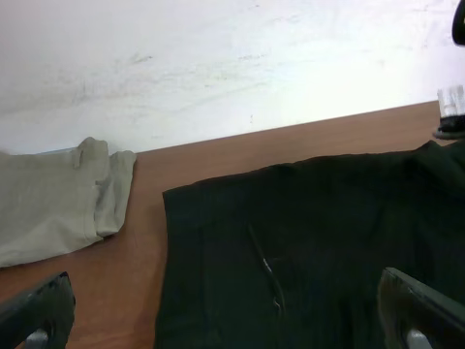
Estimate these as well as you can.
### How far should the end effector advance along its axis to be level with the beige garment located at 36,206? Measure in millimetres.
291 millimetres

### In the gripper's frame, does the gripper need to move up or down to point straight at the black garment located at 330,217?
down

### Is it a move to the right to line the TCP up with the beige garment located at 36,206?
no

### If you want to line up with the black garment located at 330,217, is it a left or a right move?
right

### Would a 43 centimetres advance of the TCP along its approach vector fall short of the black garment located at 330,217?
no

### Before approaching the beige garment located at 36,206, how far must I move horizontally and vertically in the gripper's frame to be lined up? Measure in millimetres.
261 millimetres to the left and 154 millimetres down

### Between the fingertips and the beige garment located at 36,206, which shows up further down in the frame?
the fingertips

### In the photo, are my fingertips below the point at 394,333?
no

